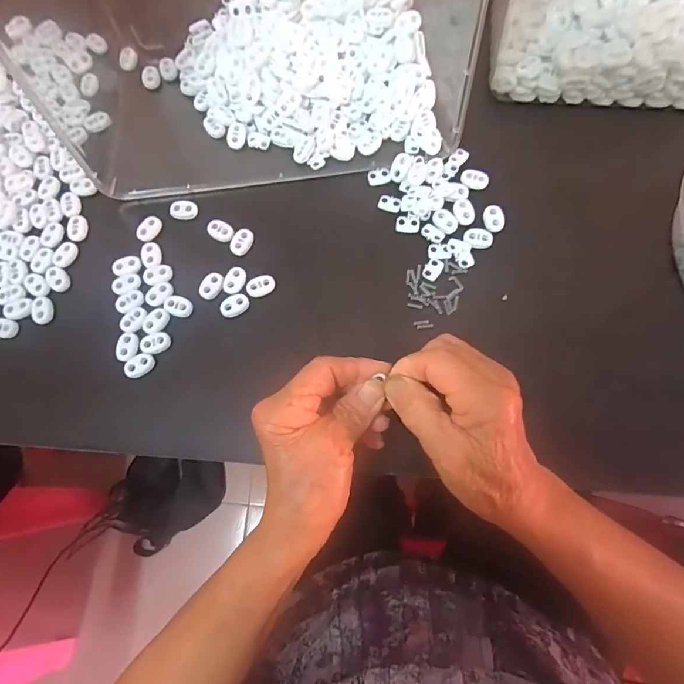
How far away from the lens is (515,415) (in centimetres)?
21.6

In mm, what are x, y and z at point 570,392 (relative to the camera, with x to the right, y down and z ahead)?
(187, 42, 346)

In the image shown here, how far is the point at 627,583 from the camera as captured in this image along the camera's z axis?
225 mm

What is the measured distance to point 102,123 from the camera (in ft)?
1.33

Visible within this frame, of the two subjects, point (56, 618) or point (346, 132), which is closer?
point (346, 132)

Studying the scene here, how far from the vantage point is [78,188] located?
1.260 feet

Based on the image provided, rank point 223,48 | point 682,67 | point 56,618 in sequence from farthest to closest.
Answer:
point 56,618, point 223,48, point 682,67

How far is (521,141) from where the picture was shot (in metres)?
0.38

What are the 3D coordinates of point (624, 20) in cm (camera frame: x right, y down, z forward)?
(22.1, -24.9, 34.8)

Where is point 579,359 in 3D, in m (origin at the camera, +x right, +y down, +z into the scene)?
(0.192, 0.015, 0.344)

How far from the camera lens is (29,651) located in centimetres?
84.6

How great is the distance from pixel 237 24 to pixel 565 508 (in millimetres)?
449

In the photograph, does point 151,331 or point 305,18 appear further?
point 305,18

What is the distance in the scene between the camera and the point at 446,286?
341mm

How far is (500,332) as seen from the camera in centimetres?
33.6

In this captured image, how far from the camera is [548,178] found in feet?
1.18

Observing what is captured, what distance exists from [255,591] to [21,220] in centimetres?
35.0

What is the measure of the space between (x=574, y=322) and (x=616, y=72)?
0.658 feet

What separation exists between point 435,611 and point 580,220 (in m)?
0.33

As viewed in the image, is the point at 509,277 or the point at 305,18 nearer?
the point at 509,277

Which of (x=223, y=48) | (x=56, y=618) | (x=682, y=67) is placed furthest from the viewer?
(x=56, y=618)

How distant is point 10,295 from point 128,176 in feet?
0.44

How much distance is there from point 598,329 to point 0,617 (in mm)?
1075
